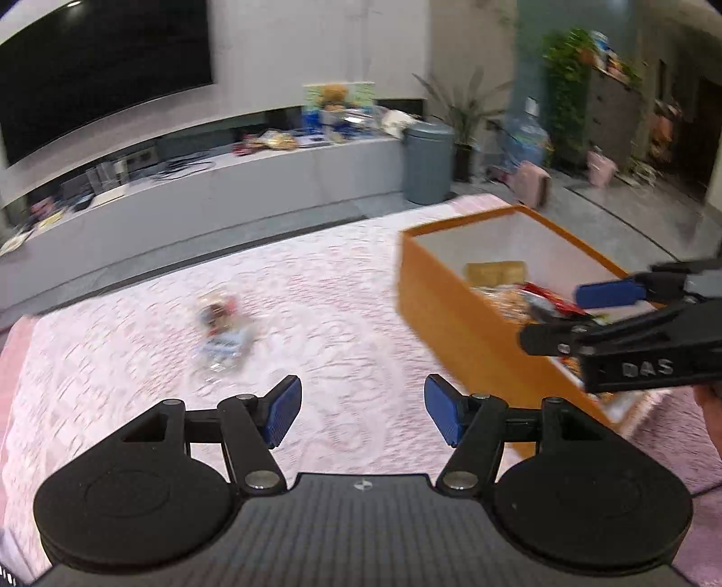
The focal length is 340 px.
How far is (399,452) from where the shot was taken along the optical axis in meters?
0.288

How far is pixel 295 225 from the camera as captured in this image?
4.916ft

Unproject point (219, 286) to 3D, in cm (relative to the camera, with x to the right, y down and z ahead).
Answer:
(-22.1, -2.5, 48.5)

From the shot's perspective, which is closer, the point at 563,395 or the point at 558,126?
the point at 563,395

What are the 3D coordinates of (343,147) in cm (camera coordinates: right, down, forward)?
(-9.4, -73.5, 148.2)

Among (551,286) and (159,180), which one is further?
(159,180)

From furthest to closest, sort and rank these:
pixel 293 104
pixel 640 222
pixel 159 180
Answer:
pixel 640 222 > pixel 293 104 > pixel 159 180

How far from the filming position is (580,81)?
1.701 m

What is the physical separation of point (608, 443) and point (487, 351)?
23.0 centimetres

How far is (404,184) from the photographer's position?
168.8 centimetres

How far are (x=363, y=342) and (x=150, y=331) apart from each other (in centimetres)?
30.0

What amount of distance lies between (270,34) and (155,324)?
1.532m

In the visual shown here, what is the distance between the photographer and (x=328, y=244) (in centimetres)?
56.5

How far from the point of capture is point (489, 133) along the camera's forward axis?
6.683ft

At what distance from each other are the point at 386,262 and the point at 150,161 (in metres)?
1.485

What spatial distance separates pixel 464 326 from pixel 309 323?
199 mm

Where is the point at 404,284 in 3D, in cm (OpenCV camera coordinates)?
(4.8, -2.1, 39.4)

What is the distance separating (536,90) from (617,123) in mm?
980

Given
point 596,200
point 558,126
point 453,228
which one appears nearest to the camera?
point 453,228

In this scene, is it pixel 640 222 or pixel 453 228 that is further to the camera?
pixel 640 222

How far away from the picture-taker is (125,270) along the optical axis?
126.8cm

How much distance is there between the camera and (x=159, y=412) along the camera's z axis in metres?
0.083

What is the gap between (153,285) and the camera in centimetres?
48.9
